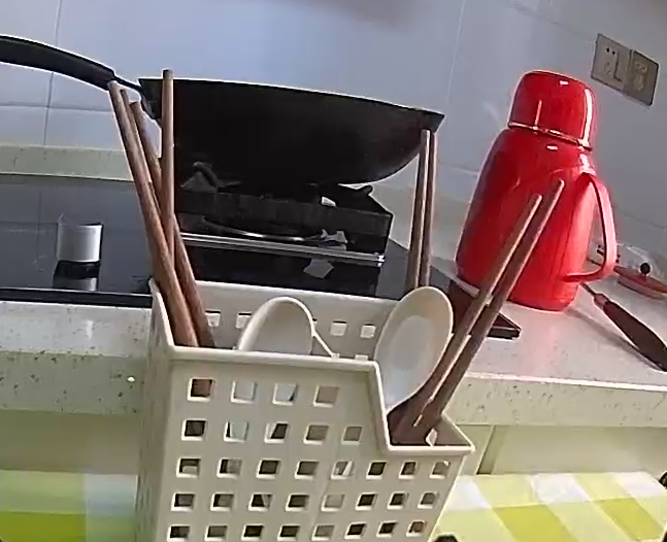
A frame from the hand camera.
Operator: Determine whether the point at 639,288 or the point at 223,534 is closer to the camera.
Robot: the point at 223,534
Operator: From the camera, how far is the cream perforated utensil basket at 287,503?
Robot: around 26.3 centimeters
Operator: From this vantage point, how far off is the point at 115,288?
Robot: around 40.7 centimeters
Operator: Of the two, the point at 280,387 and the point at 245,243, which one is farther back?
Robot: the point at 245,243
